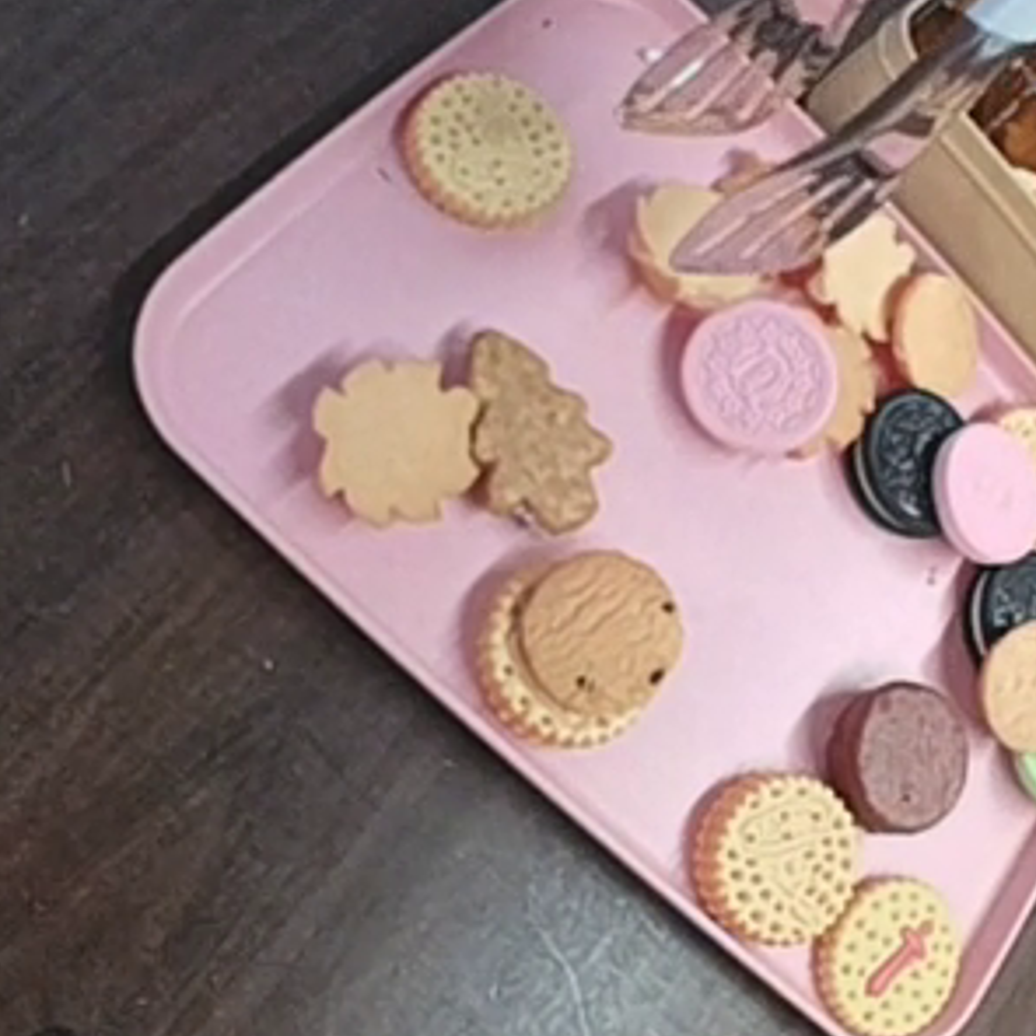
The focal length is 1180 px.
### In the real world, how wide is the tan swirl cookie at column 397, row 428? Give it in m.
Probably around 0.037 m.

